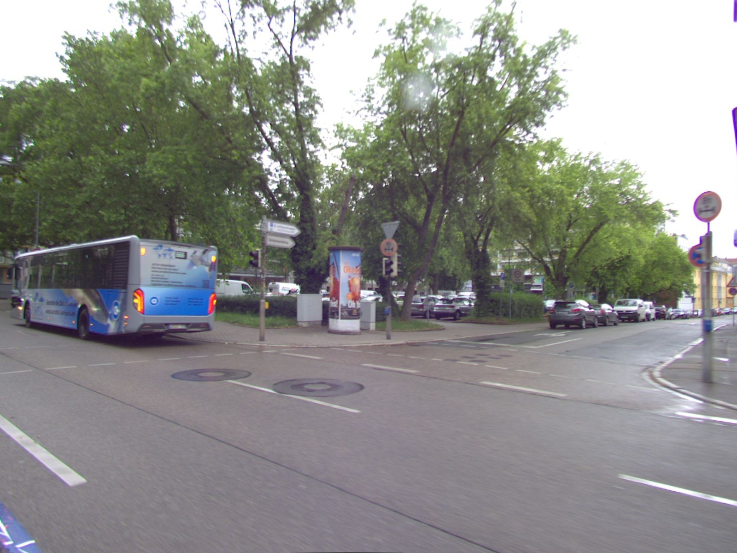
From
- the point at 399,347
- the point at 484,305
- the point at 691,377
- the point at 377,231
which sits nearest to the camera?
the point at 691,377

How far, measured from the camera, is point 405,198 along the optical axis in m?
23.3

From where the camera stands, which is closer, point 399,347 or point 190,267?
point 190,267

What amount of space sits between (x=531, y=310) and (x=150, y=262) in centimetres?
2836

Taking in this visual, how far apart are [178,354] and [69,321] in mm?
5833

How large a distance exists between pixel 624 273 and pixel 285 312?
4775 centimetres

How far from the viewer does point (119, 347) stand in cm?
1221

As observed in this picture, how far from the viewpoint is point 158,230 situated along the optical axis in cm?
2694

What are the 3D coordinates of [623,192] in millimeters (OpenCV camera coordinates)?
(19447, -6193, 35783)

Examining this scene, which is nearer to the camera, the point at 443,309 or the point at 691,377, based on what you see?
the point at 691,377

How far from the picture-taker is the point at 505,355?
41.3 feet

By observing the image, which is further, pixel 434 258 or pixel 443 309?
pixel 443 309

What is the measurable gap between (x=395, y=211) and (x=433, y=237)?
2.35 meters

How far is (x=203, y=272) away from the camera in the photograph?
41.4 ft

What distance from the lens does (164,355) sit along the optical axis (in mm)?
11018

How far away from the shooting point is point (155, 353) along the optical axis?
11037 mm

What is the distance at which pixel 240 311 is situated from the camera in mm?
24075

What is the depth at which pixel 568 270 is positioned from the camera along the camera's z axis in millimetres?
41578

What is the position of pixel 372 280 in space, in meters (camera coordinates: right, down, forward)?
(0.21, 0.20, 23.92)

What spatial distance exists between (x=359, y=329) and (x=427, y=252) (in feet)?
30.0

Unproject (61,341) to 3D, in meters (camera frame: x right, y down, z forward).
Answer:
(-9.08, 1.86, 13.27)

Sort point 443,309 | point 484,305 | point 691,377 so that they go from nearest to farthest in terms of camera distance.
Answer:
point 691,377
point 484,305
point 443,309

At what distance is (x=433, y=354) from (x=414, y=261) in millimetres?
11962
